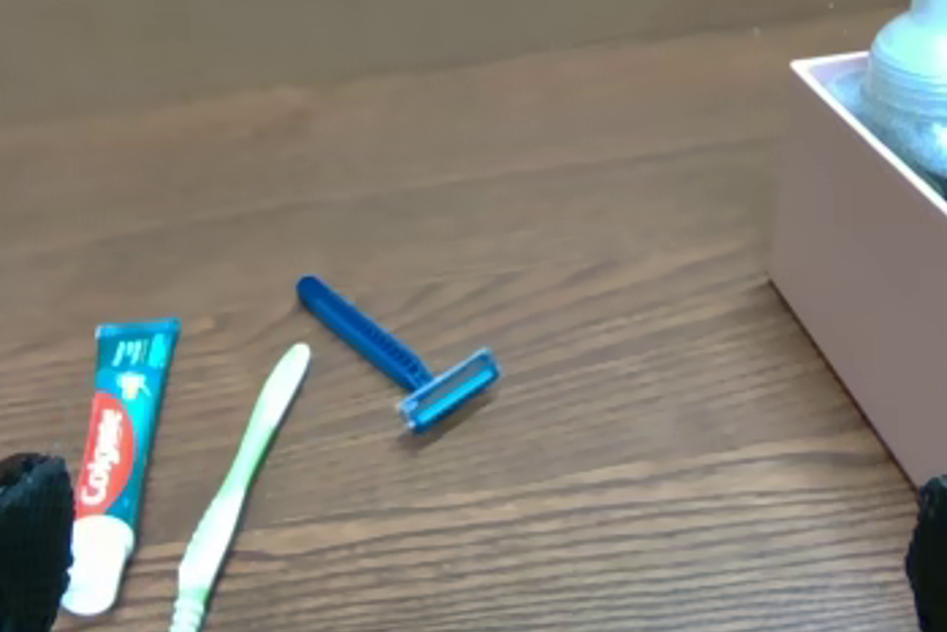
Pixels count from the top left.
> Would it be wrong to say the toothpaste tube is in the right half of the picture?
yes
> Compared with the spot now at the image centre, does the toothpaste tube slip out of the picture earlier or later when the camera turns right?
earlier
